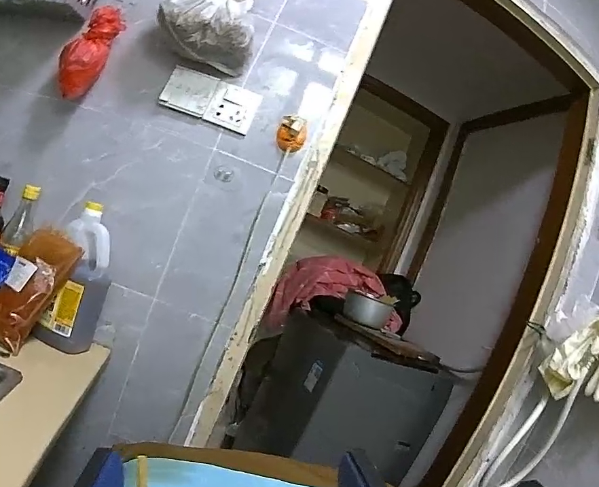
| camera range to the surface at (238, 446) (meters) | 1.6 |
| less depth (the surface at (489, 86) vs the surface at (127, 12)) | surface at (127, 12) |
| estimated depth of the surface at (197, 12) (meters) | 0.6 |
